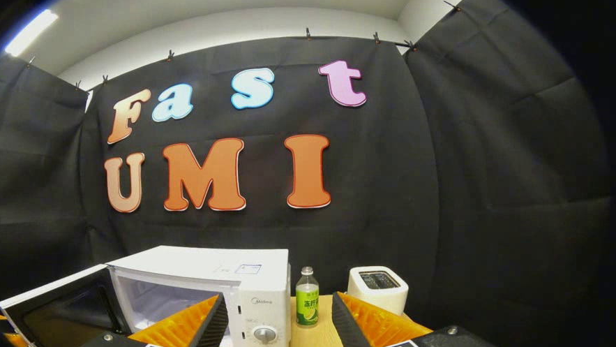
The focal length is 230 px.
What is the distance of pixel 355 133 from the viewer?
0.865 m

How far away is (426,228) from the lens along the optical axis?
790mm

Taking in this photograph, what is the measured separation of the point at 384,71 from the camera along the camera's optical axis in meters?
0.935

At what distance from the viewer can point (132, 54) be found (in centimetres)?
91.9

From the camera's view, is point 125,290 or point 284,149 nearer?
point 125,290

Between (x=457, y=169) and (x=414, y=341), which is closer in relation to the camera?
(x=414, y=341)

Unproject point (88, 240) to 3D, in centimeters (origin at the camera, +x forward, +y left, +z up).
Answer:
(71.2, 118.4, -37.6)

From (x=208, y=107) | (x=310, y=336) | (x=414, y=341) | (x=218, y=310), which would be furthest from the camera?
(x=208, y=107)

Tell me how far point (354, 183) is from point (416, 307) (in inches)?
26.98

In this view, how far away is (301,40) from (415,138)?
74.2cm

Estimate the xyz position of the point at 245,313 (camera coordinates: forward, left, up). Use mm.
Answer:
(288, 97, -262)

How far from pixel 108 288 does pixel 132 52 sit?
156.4cm

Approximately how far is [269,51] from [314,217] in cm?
87.9

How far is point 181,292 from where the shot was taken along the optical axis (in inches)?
20.10

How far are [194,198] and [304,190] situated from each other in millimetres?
419

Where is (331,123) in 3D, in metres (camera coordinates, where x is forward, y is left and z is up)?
(0.857, -0.094, 0.222)

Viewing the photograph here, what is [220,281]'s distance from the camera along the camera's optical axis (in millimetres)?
321

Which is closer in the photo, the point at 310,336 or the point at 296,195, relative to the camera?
the point at 310,336

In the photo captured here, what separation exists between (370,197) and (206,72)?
959mm

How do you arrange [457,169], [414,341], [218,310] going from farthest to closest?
[457,169] → [218,310] → [414,341]

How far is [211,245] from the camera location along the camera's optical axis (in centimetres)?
75.7

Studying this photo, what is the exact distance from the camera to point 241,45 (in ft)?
3.012

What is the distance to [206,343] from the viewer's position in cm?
7.6
